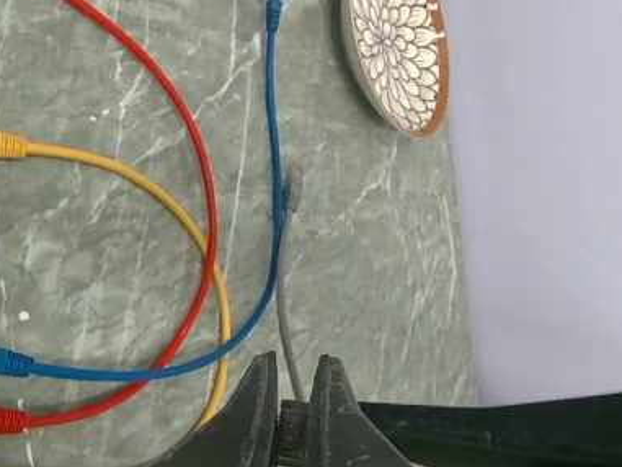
Prompt: In this photo, does the point at (x=402, y=438) lie less than 9 cm from the point the shot was taken from? Return JSON.
Response: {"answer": false}

Prompt: In this photo, does the point at (x=103, y=281) lie less than 90 cm from the point the shot was taken from? Return JSON.
Response: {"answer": true}

Prompt: In this photo, does the point at (x=389, y=280) lie less than 100 cm from the point the shot was taken from? Return JSON.
Response: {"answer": true}

